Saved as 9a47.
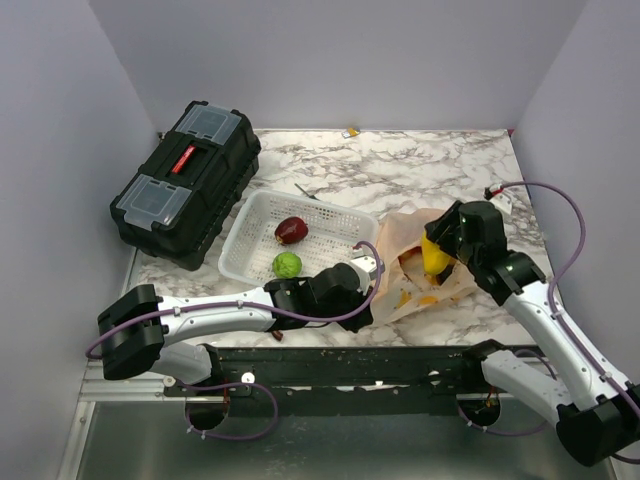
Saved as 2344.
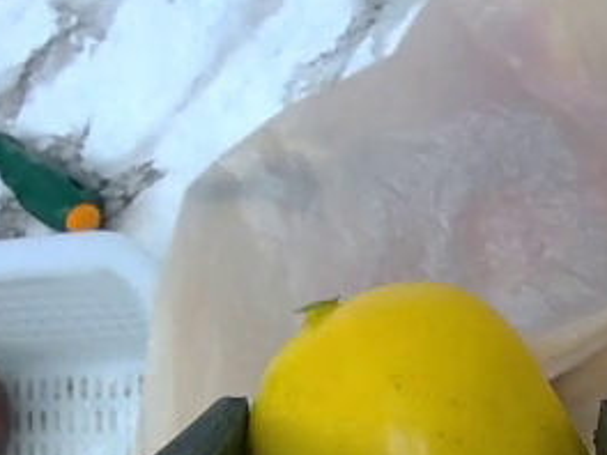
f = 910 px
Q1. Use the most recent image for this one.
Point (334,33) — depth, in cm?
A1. 39.4

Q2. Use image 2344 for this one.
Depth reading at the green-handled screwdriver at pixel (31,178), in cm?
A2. 46.5

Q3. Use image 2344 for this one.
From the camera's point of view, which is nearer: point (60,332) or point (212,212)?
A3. point (212,212)

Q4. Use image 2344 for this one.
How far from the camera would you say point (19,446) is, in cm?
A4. 47.6

